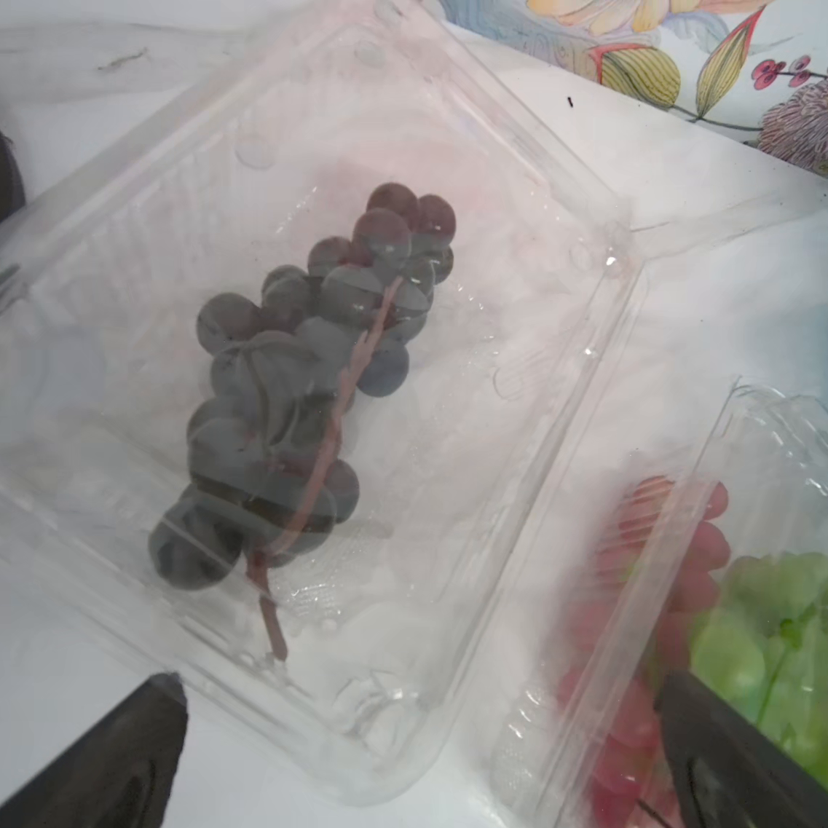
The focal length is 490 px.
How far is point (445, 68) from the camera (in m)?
0.241
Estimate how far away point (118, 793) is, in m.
0.076
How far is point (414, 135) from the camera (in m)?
0.223
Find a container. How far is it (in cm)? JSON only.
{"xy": [25, 387], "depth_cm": 14.4}
